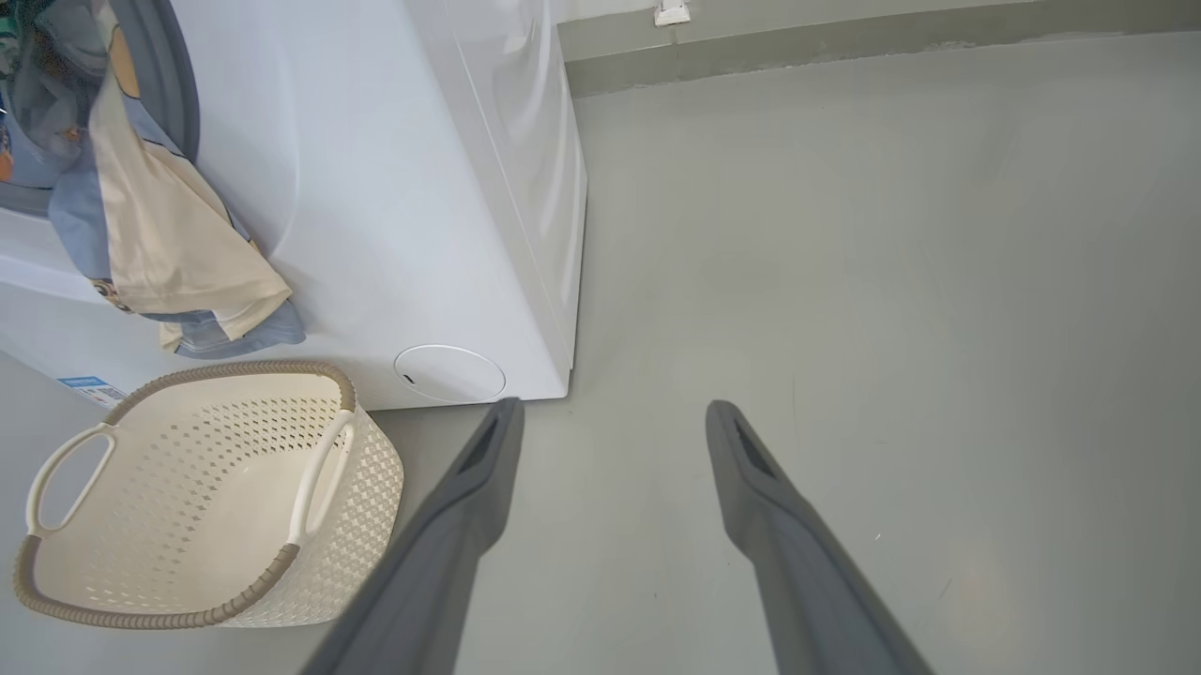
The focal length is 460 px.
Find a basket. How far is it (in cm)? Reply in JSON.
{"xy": [235, 371], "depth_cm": 42.6}
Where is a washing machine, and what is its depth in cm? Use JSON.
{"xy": [393, 188], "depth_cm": 28.1}
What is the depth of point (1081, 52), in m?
0.732
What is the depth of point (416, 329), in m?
0.389
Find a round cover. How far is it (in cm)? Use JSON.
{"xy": [449, 372], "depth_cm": 44.1}
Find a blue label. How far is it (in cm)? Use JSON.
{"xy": [88, 382], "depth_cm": 47.2}
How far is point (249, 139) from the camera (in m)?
0.272
